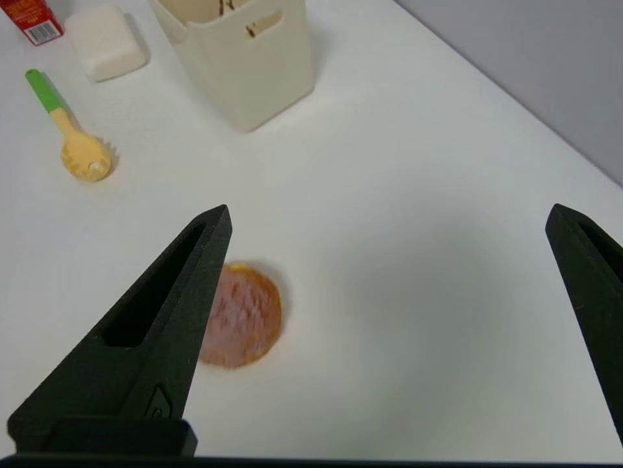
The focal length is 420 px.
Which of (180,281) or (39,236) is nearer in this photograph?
(180,281)

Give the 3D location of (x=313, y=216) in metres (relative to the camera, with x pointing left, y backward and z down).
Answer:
(-0.003, -0.370, -0.015)

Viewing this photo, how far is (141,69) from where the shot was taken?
46.5 centimetres

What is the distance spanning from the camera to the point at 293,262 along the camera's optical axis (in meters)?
0.356

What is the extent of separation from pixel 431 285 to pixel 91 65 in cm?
39.4

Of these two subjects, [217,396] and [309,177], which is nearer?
[217,396]

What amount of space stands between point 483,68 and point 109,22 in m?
0.393

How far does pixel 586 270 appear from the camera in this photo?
0.303 feet

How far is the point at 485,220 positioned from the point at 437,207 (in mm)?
43

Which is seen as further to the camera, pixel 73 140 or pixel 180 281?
pixel 73 140

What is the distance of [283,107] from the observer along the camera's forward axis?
41.6 centimetres

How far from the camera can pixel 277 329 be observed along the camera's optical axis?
299mm

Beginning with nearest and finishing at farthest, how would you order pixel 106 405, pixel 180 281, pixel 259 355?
pixel 106 405 < pixel 180 281 < pixel 259 355

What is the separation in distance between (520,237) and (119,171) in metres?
0.367

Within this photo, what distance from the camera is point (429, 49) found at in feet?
1.458

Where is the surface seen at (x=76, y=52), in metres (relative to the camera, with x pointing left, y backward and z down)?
(0.236, -0.447, -0.182)

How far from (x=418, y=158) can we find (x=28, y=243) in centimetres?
35.2

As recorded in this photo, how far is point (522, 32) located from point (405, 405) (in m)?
0.327

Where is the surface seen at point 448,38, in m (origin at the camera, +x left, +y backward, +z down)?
(-0.147, -0.439, -0.210)

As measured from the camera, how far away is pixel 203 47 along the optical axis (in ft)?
1.057

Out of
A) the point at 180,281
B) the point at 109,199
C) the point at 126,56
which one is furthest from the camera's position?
the point at 126,56

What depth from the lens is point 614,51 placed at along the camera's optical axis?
28.8cm

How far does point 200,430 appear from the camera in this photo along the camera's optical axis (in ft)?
1.002
